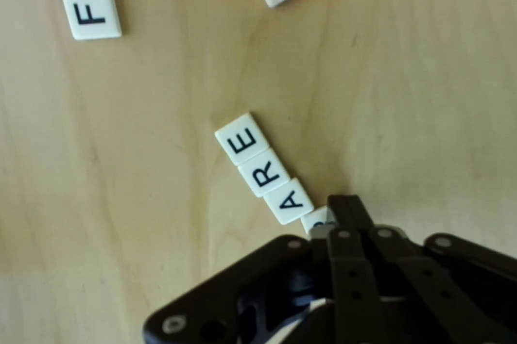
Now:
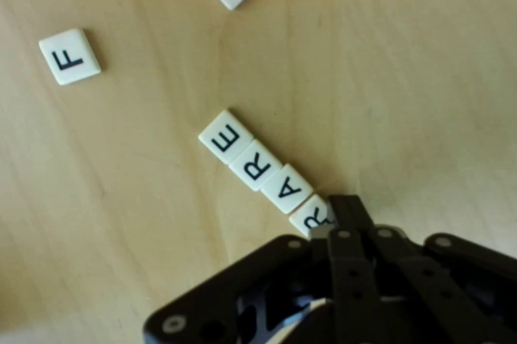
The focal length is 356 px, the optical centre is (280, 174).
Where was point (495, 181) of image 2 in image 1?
[478, 228]
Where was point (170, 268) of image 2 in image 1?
[148, 246]
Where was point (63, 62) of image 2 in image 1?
[84, 17]
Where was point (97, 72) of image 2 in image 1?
[117, 35]
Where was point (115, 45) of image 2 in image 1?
[142, 12]
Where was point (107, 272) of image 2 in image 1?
[82, 237]
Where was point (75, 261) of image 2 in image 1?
[51, 219]
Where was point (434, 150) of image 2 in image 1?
[431, 188]
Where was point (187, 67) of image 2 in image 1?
[212, 53]
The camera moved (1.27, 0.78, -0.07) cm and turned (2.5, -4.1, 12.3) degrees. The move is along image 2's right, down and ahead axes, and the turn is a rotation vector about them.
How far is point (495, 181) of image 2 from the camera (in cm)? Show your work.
Match in image 1: (478, 228)
Lens distortion: small
With the camera's turn undone = (478, 228) rotated by (-2.5, 4.1, -12.3) degrees = (523, 198)
Parallax in x = 523 - 495 = 28 px
Pixels from centre = 523 - 280 = 243 px
Depth = (focal length * move right - pixels from centre * move ahead) / parallax = (356 * 1.27 - 243 * (-0.07)) / 28 = (452.12 - (-17.01)) / 28 = 469.13 / 28 = 16.8 cm
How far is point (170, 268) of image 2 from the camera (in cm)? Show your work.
Match in image 1: (148, 246)
Lens distortion: small
With the camera's turn undone = (148, 246) rotated by (-2.5, 4.1, -12.3) degrees = (194, 284)
Parallax in x = 194 - 170 = 24 px
Pixels from centre = 194 - 280 = -86 px
Depth = (focal length * move right - pixels from centre * move ahead) / parallax = (356 * 1.27 - (-86) * (-0.07)) / 24 = (452.12 - 6.02) / 24 = 446.1 / 24 = 18.6 cm
